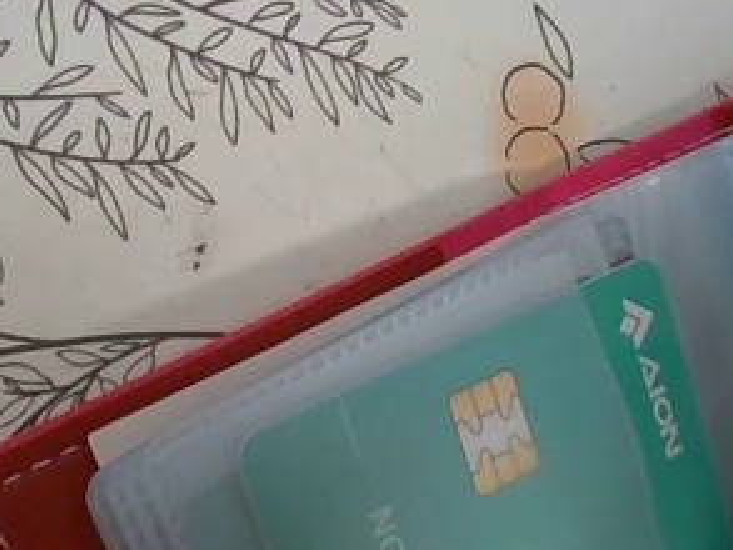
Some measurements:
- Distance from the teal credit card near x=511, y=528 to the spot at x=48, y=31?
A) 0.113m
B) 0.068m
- B
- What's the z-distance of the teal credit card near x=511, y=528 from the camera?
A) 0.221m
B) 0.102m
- B
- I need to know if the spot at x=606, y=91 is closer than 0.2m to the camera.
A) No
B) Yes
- B
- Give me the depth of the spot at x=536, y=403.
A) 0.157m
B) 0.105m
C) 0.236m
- B
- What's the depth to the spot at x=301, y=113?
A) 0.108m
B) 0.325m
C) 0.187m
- A
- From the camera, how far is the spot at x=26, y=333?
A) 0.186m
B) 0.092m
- B
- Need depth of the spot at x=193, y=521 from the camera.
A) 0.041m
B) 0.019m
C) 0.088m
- C
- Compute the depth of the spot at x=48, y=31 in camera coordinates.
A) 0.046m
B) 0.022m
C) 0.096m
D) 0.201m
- C
